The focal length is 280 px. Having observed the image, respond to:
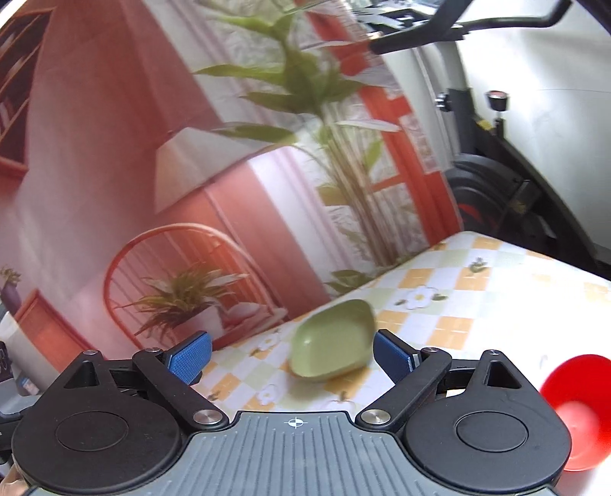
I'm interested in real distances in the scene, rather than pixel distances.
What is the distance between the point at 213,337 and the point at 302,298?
0.256 metres

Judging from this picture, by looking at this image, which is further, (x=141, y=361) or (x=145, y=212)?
(x=145, y=212)

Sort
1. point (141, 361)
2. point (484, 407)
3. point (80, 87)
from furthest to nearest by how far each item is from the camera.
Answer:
1. point (80, 87)
2. point (141, 361)
3. point (484, 407)

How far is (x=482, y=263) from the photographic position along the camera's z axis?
40.7 cm

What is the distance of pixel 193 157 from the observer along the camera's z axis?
21.21 inches

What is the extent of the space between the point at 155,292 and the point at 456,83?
88.0 cm

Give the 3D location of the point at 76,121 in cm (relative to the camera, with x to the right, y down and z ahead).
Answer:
(-48.4, -32.8, 44.7)

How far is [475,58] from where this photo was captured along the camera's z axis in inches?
22.67

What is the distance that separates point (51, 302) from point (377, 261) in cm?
89.4

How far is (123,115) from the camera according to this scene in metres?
0.471

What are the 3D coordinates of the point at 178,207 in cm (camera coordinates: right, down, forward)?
(-24.2, -12.7, 57.5)

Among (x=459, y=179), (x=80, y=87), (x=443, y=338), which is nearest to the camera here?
(x=443, y=338)

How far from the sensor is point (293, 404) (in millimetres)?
398

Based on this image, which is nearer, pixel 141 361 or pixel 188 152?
pixel 141 361

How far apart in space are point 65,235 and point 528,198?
1.075 metres

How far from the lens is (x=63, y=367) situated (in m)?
0.664

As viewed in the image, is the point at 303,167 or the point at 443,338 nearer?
the point at 443,338

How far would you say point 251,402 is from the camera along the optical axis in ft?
1.461

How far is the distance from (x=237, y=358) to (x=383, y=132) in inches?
23.19

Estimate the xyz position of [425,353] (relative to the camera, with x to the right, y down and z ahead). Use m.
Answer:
(0.049, 0.032, 0.093)

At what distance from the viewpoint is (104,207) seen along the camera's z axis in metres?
0.536

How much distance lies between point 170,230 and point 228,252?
0.142m

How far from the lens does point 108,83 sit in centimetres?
43.3
